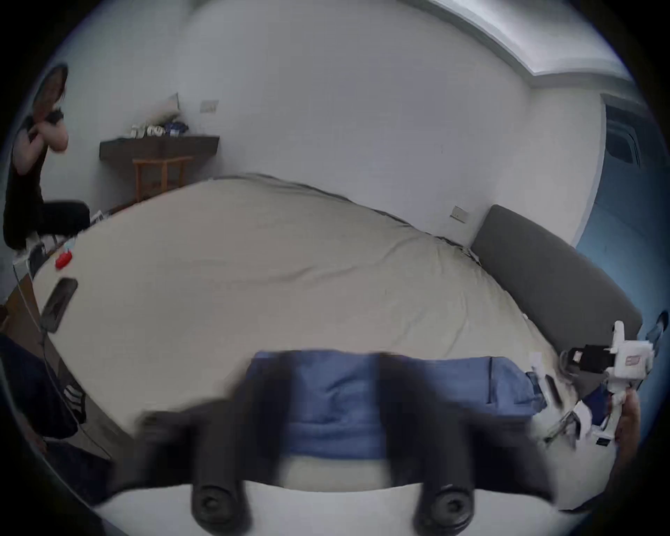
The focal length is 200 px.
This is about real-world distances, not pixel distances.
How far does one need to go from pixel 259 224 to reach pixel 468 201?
155.3cm

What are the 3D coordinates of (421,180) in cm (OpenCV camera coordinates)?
(63.1, -65.2, 128.3)

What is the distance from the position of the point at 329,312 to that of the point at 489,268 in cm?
142.2

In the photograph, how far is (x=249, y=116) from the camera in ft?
3.537

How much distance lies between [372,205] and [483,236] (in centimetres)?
98.2

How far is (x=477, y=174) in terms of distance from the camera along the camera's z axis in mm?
1193

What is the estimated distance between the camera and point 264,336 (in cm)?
30.4

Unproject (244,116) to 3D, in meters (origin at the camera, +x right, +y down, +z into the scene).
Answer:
(-0.665, -1.123, 1.075)

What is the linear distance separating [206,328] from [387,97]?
155.6cm

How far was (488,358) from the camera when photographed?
0.360 metres

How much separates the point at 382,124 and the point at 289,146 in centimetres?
67.1

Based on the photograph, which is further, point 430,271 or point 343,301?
point 430,271

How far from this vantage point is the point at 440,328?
467 millimetres

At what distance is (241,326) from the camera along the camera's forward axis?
0.302 meters

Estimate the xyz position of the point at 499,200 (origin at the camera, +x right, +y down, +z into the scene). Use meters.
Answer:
(1.414, -0.590, 1.264)

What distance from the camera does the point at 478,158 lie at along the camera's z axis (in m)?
1.121

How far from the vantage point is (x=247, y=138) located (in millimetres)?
1171

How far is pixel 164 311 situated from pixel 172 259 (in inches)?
6.37

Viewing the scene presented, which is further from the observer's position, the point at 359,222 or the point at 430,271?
the point at 359,222

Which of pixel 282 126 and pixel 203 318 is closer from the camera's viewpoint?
pixel 203 318

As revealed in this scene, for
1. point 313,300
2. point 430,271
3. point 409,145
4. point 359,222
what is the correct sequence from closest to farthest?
point 313,300 → point 430,271 → point 359,222 → point 409,145

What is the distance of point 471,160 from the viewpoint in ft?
3.748

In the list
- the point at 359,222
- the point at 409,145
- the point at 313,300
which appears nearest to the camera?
the point at 313,300
